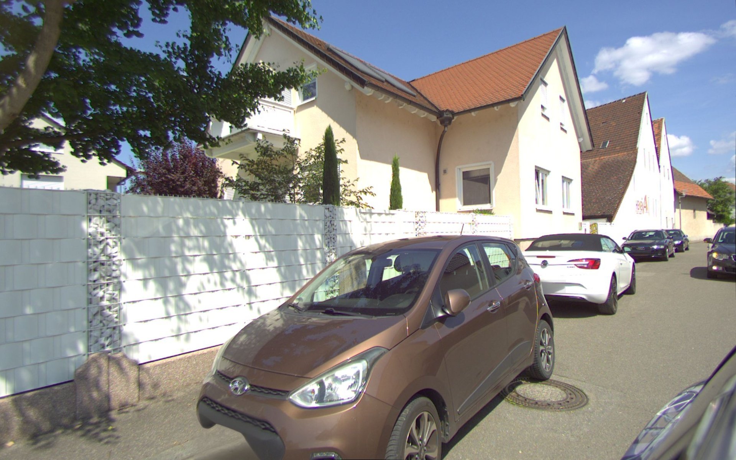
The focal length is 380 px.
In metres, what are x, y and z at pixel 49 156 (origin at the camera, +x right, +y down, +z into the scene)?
(-5.68, -1.20, 6.90)

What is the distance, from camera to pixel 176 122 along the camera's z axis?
243 inches

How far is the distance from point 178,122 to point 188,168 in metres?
7.96

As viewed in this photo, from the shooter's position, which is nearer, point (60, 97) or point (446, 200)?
point (60, 97)

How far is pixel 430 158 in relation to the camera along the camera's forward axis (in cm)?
1268

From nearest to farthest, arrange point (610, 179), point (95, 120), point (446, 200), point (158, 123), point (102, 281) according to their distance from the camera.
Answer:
point (102, 281), point (95, 120), point (158, 123), point (446, 200), point (610, 179)

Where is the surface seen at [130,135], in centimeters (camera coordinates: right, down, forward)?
(-354, -132, 579)

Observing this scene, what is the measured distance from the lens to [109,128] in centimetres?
540

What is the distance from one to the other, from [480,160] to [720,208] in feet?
185

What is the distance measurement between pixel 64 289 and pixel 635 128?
103ft

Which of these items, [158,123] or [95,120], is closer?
[95,120]

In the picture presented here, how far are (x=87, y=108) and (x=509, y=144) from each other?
1018cm

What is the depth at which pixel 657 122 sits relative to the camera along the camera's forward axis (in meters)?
33.7

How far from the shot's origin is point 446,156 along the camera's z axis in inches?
499

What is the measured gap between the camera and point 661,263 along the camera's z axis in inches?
607

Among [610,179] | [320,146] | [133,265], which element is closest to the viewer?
[133,265]

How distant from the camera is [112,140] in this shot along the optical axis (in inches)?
238

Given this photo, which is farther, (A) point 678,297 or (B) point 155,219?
(A) point 678,297

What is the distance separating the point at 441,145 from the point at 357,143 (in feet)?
13.1

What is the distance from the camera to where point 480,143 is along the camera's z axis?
11895mm

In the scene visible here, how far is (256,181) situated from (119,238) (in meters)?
4.20

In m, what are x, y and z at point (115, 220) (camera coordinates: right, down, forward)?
(-2.36, -0.04, 3.62)

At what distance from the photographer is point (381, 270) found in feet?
13.7
